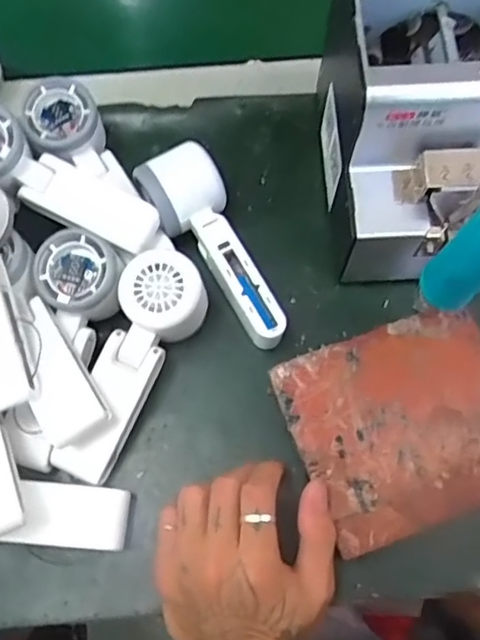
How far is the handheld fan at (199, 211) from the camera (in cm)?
44.6
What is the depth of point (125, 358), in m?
0.40
